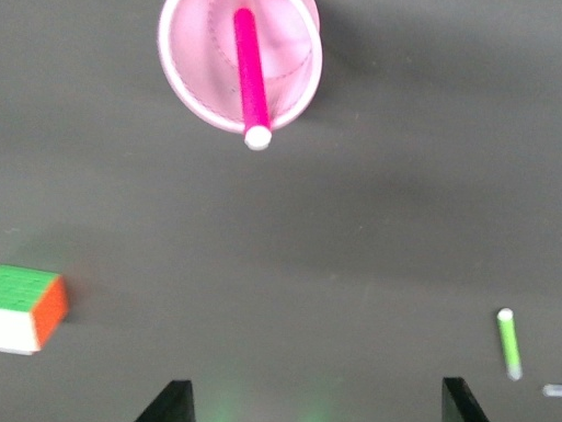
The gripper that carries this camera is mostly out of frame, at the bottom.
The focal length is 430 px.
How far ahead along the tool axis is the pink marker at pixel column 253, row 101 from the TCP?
0.098 m.
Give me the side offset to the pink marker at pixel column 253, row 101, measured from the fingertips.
Left 0.045 m.
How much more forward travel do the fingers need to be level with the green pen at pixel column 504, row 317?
0.332 m.
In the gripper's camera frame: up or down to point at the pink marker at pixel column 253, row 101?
Up.
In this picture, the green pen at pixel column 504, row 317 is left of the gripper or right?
Right.
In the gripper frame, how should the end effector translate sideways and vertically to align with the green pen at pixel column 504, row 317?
Right 0.196 m and down 0.051 m.
